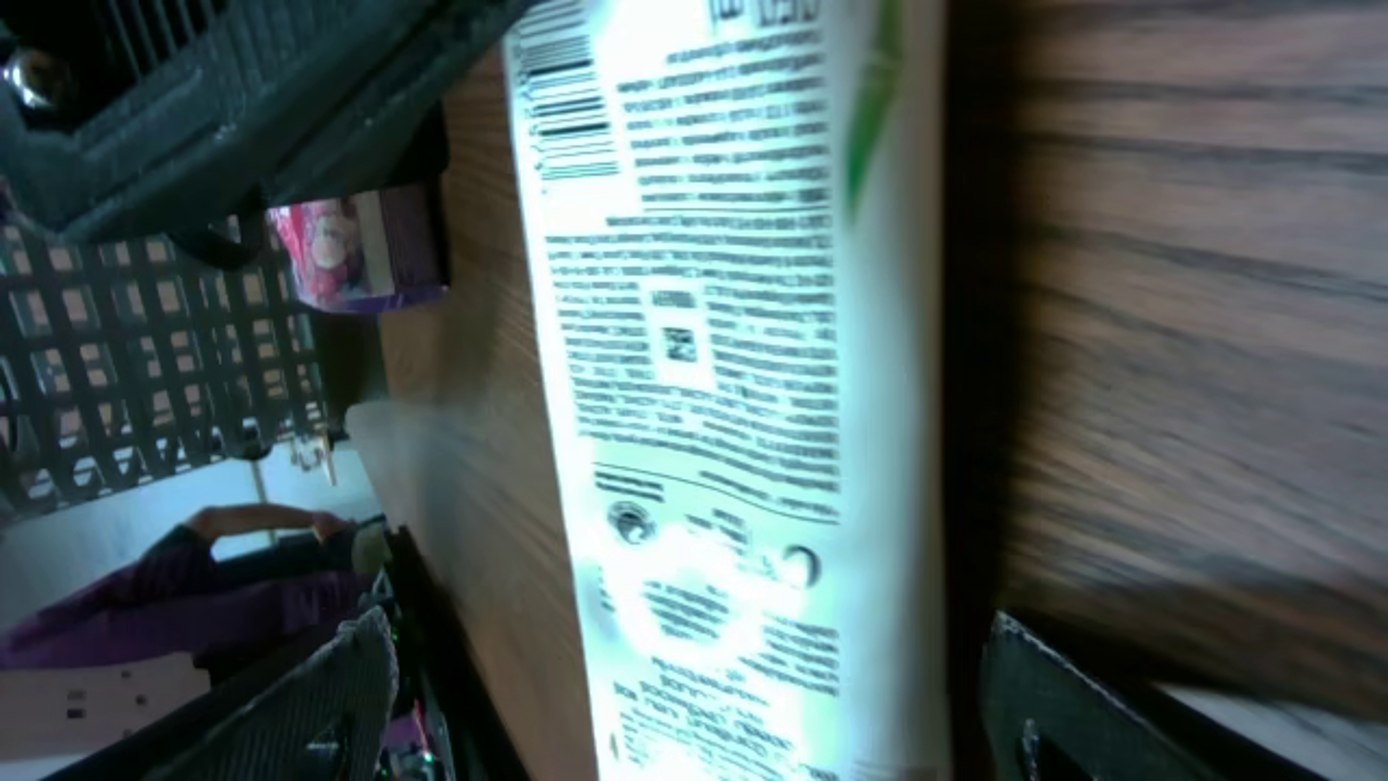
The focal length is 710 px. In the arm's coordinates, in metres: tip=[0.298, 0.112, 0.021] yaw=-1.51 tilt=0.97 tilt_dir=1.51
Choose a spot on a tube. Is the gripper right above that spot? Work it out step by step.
Tube: at (738, 372)
Going straight down, the gripper lands at: (719, 630)
Error right in the picture ≈ 0.003 m
Error up in the picture ≈ 0.038 m
Picture right, in the arm's axes = (cos(yaw), sin(yaw)) = (cos(-1.51), sin(-1.51)) = (0.061, -0.998)
Picture up, in the arm's axes = (-sin(yaw), cos(yaw)) = (0.998, 0.061)
Move = error right × picture right + error up × picture up = 0.003 × (0.061, -0.998) + 0.038 × (0.998, 0.061) = (0.038, -0.001) m
Goal = tip + move = (0.298, 0.112) + (0.038, -0.001) = (0.336, 0.111) m
Distance to move = √(0.038² + (-0.001)²) = 0.038 m
Lined up (within 0.02 m)? 0.038 ≥ 0.02, so no
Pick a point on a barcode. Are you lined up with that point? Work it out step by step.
Barcode: at (569, 98)
Going straight down, the gripper lands at: (719, 630)
Error right in the picture ≈ -0.016 m
Error up in the picture ≈ 0.068 m
Picture right, in the arm's axes = (cos(yaw), sin(yaw)) = (cos(-1.51), sin(-1.51)) = (0.061, -0.998)
Picture up, in the arm's axes = (-sin(yaw), cos(yaw)) = (0.998, 0.061)
Move = error right × picture right + error up × picture up = -0.016 × (0.061, -0.998) + 0.068 × (0.998, 0.061) = (0.067, 0.020) m
Goal = tip + move = (0.298, 0.112) + (0.067, 0.020) = (0.365, 0.132) m
Distance to move = √(0.067² + 0.020²) = 0.070 m
Lined up (within 0.02 m)? 0.070 ≥ 0.02, so no
